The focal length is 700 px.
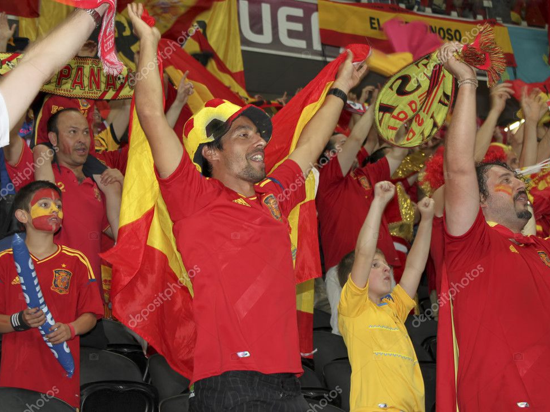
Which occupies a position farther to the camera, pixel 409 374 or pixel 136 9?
pixel 409 374

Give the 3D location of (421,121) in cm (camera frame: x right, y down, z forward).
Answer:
(73, -42, 348)

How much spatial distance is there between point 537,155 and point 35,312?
12.4ft

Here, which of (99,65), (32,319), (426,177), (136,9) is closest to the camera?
(136,9)

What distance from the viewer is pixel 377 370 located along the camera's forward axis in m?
3.25

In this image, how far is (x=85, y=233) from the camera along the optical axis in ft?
13.5

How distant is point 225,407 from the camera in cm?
226

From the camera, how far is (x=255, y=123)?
2.92m

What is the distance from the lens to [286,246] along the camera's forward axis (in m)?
2.62

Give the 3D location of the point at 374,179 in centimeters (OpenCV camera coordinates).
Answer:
(73, -20, 518)

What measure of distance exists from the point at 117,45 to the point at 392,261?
3.66 metres

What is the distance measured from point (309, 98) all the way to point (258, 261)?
1.25 metres

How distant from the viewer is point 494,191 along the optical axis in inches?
126

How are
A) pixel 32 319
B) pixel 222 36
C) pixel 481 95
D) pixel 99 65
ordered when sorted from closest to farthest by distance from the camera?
pixel 32 319
pixel 99 65
pixel 222 36
pixel 481 95

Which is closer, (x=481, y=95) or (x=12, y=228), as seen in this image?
(x=12, y=228)

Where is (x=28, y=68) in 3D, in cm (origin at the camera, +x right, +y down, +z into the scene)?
(-52, -29, 149)

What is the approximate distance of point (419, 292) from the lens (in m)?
5.48

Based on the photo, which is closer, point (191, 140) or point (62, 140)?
point (191, 140)

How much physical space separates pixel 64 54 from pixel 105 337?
2.41m

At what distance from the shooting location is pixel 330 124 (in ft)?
10.5

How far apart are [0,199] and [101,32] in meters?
2.28

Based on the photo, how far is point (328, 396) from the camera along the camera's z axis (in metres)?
3.49

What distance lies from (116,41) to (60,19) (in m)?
0.81
